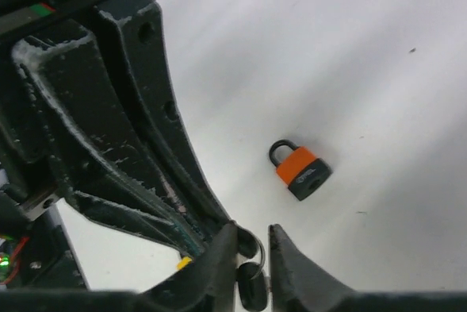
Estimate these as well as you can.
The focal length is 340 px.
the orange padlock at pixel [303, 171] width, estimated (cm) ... 4.0
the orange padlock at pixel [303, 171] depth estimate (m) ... 0.344
